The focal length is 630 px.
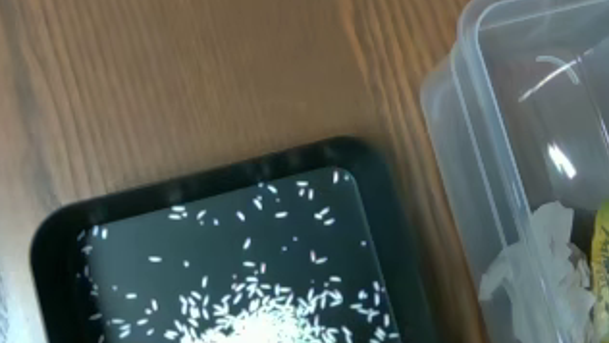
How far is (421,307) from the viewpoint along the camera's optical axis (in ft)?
1.177

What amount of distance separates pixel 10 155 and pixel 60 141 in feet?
0.092

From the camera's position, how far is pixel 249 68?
372 mm

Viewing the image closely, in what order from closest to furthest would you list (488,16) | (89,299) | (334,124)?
(488,16) → (89,299) → (334,124)

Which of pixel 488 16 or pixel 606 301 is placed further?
pixel 606 301

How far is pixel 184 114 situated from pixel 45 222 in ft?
0.316

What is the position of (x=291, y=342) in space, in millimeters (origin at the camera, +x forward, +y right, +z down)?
(350, -7, 95)

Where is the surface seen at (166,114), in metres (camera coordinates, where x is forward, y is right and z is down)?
(0.361, -0.080, -0.033)

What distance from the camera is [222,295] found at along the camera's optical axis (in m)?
0.348

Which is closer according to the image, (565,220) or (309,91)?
(565,220)

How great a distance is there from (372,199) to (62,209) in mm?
172

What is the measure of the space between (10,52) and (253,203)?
0.163 metres

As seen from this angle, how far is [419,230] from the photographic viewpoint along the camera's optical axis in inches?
14.68

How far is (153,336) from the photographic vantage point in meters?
0.340

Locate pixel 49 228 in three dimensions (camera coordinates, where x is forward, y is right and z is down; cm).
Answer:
(32.9, -13.6, 3.0)

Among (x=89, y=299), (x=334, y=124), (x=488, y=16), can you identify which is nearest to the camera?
(x=488, y=16)

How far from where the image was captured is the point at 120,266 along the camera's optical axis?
0.342 m

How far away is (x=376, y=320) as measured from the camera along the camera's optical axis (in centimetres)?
35.8

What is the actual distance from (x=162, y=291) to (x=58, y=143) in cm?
10.2

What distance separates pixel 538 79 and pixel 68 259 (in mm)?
301

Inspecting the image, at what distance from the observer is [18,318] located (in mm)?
334

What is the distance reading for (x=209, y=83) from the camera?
1.204 feet

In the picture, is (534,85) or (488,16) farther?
(534,85)
